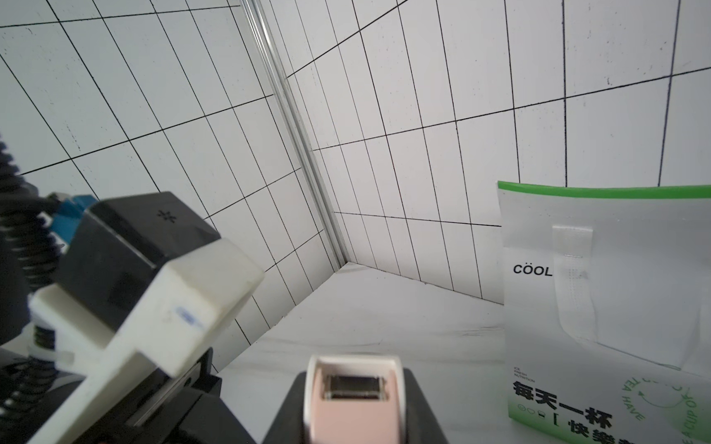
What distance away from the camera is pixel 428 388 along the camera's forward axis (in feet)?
1.272

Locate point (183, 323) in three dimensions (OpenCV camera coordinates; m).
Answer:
(-0.048, 0.027, 0.076)

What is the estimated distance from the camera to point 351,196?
672 millimetres

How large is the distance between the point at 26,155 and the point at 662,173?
2.655 feet

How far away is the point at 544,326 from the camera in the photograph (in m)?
0.267

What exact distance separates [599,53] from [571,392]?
0.312 metres

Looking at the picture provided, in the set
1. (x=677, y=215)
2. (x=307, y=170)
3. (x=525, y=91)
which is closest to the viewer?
(x=677, y=215)

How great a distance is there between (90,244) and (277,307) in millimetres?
657

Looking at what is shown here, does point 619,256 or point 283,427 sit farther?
point 619,256

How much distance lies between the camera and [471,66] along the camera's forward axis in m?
0.368

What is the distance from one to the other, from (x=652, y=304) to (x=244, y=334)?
2.196 ft

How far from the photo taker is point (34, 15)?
1.343 ft

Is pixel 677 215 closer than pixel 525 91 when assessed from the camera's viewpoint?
Yes

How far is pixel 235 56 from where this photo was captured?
603 millimetres

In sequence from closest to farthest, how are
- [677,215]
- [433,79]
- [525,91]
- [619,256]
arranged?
[677,215]
[619,256]
[525,91]
[433,79]

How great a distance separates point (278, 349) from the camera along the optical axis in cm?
55.8

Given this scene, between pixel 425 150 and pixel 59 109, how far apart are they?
1.907ft

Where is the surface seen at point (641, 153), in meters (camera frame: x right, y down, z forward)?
(0.296, -0.065, 0.291)

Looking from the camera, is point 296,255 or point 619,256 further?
point 296,255

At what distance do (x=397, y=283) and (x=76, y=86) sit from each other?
25.77 inches

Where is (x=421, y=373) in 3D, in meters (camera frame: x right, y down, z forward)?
(0.099, 0.212, 0.411)

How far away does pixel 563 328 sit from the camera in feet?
0.838

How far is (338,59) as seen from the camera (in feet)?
1.704
